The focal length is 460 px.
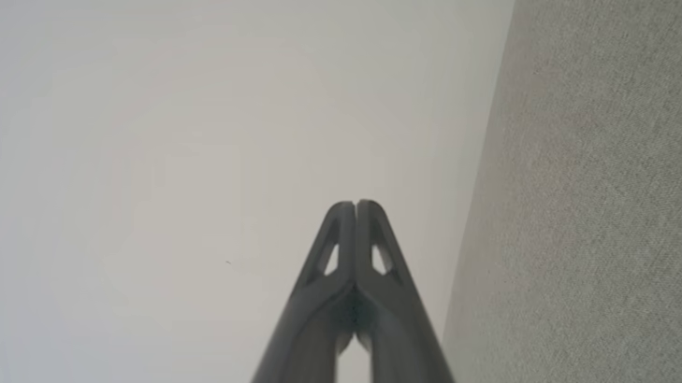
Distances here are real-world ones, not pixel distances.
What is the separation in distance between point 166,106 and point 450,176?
40.5 cm

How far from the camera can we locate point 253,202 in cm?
68.6

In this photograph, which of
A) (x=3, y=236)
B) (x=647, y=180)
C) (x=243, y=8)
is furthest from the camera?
(x=3, y=236)

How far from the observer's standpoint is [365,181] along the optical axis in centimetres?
67.4

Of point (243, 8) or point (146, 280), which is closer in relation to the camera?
point (243, 8)

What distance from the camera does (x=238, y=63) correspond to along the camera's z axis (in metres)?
0.578

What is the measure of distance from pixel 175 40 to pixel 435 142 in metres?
0.364

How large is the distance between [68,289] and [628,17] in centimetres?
83.8

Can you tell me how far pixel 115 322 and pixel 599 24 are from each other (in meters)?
0.826

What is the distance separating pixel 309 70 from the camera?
1.917 feet

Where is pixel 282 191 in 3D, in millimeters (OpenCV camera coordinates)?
(-84, -1, 677)

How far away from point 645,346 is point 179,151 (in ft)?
1.929

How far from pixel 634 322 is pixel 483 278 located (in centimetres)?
18.9

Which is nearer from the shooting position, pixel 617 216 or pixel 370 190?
pixel 617 216

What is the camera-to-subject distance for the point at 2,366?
0.863 meters

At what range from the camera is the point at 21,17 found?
1.805 feet

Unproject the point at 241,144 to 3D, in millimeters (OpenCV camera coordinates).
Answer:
(-136, -66, 636)

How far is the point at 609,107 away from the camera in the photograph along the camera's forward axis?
0.621 feet

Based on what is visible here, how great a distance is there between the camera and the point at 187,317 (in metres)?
0.801

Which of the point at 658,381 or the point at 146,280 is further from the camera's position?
the point at 146,280

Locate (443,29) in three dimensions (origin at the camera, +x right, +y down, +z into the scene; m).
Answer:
(0.127, -0.201, 0.558)

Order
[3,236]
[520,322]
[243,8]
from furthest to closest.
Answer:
[3,236] > [243,8] > [520,322]

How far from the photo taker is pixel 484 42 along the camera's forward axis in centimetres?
56.6
